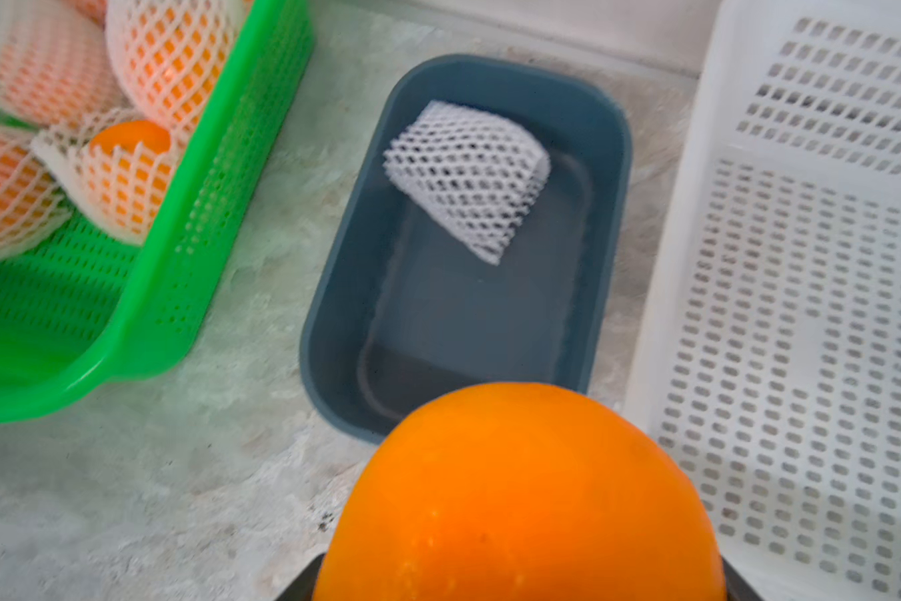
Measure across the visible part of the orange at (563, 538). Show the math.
Actual size ≈ 6.7 cm
Edge pixels: (333, 538), (713, 538)
Size in pixels = 713 - 333 = 380 px
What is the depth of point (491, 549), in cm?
6.8
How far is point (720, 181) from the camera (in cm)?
34.2
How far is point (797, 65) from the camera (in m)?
0.29
